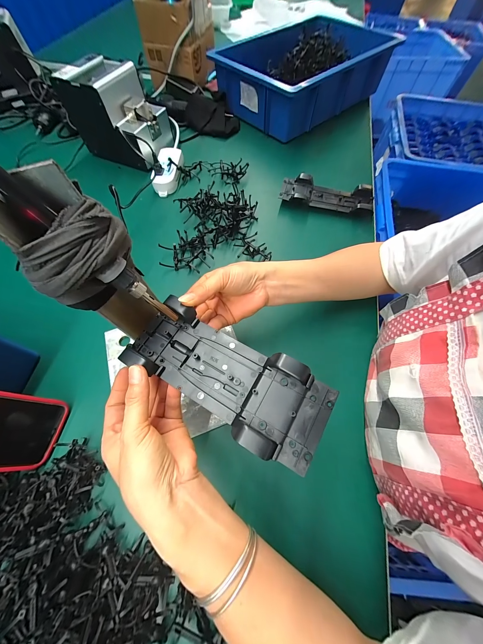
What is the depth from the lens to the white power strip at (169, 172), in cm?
51.6
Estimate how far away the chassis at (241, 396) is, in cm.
19.9
